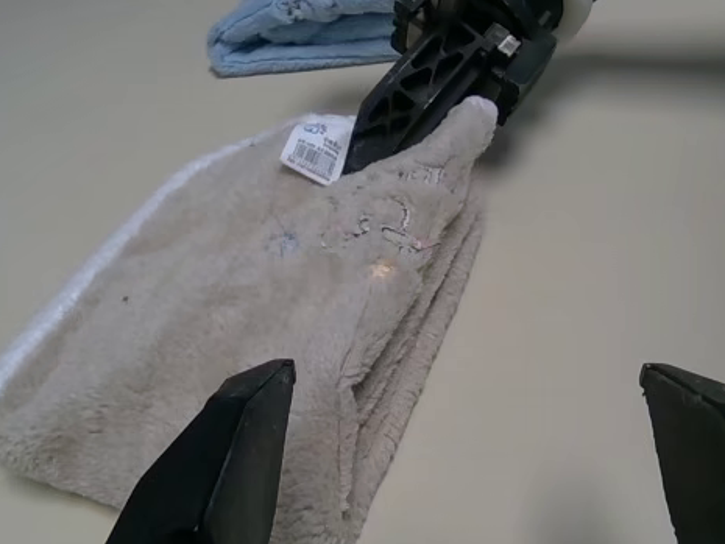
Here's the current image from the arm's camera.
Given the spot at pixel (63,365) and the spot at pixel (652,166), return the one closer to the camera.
the spot at pixel (63,365)
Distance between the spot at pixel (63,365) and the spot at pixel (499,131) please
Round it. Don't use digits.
twenty-three centimetres
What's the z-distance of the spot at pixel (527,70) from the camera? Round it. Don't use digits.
twenty-six centimetres
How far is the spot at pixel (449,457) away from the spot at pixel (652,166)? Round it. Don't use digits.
eighteen centimetres
